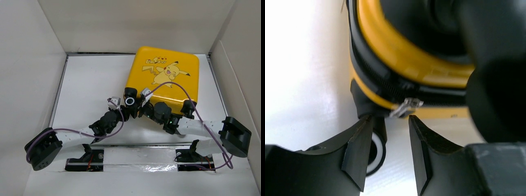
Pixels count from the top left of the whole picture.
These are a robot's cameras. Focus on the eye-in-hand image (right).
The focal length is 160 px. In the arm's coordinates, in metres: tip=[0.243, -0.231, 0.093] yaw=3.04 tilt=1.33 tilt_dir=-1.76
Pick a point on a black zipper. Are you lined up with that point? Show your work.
Black zipper: at (377, 71)
Where the gripper would land if lowered straight down: (388, 117)
Gap right in the picture ≈ -0.023 m
Gap up in the picture ≈ 0.018 m
Picture right, in the arm's axes = (cos(yaw), sin(yaw)) = (cos(3.04), sin(3.04)) = (-0.995, 0.101)
Picture up, in the arm's axes = (-sin(yaw), cos(yaw)) = (-0.101, -0.995)
Move = gap right × picture right + gap up × picture up = -0.023 × (-0.995, 0.101) + 0.018 × (-0.101, -0.995) = (0.021, -0.020) m
New position = tip + move = (0.243, -0.231) + (0.021, -0.020) = (0.264, -0.251) m
Length of the move = √(0.021² + (-0.020)²) = 0.029 m
Lined up (within 0.02 m)? 0.029 ≥ 0.02, so no
